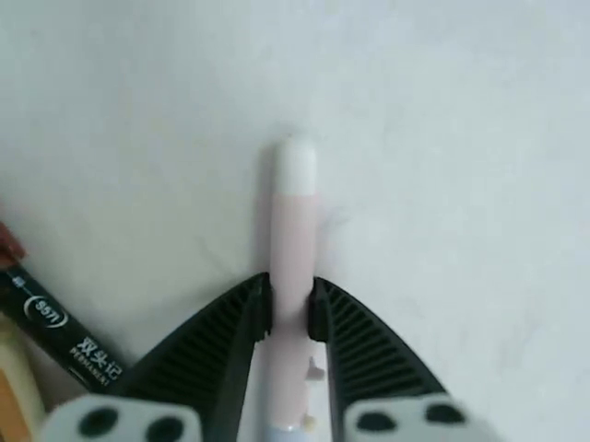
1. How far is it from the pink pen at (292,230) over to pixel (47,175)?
6.9 cm.
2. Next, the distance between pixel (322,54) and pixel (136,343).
9.9 cm.
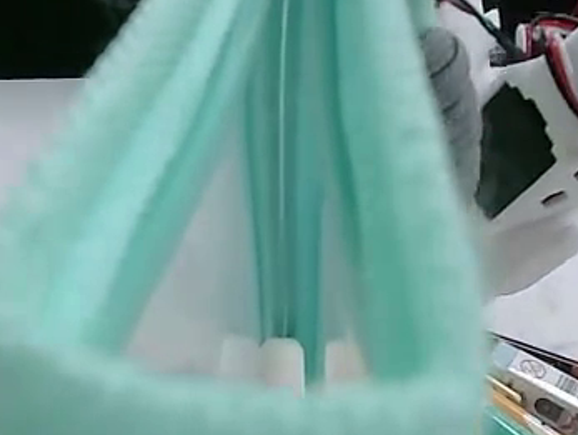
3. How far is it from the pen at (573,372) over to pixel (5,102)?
33.0 cm.
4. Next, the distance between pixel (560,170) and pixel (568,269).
18.3 cm.
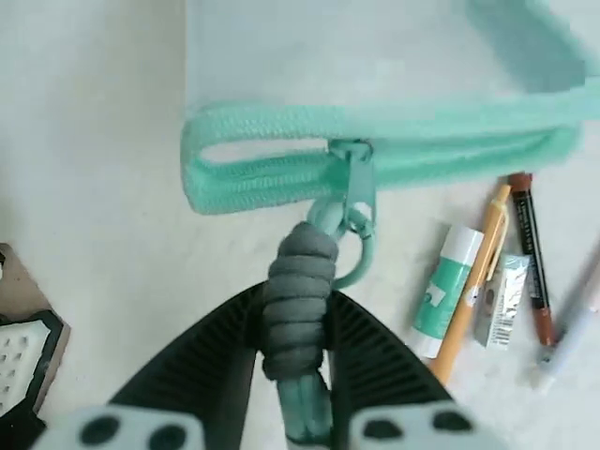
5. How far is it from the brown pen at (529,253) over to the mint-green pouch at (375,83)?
14.0 cm.
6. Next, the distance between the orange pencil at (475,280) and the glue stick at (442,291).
2.2 cm.
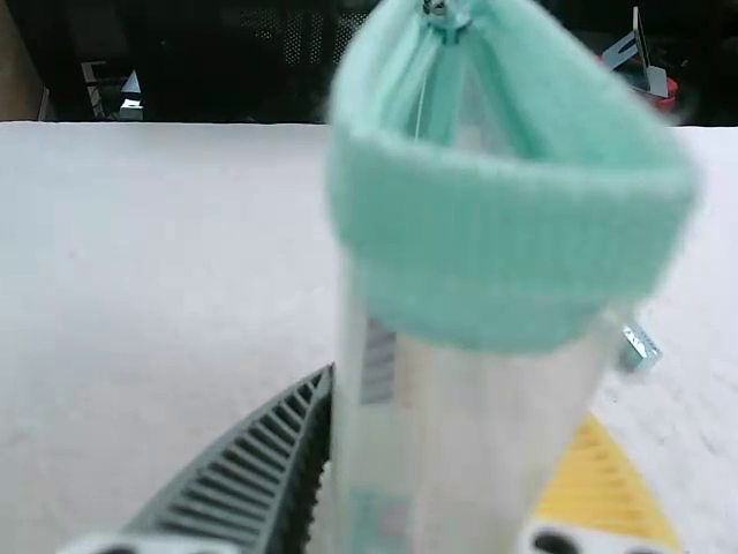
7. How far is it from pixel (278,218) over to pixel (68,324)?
15.0 cm.
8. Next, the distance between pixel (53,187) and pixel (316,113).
33.0 cm.
